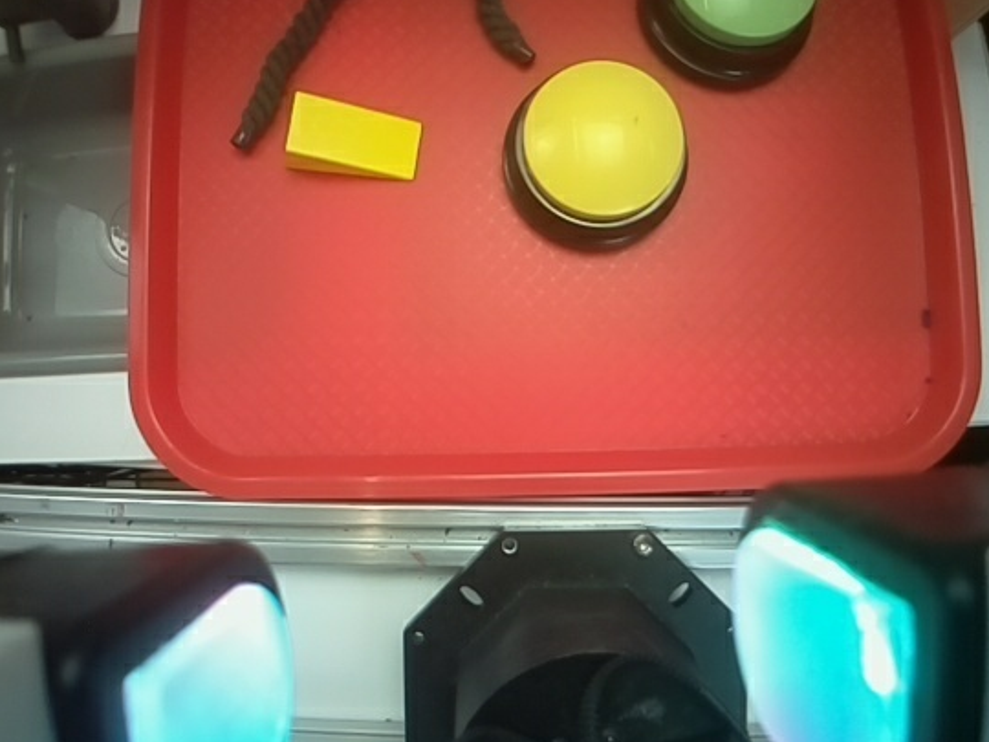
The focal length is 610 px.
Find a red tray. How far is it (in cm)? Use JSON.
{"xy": [515, 413], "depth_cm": 28.8}
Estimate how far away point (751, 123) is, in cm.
29.5
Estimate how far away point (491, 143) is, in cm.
29.4
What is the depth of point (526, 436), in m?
0.288
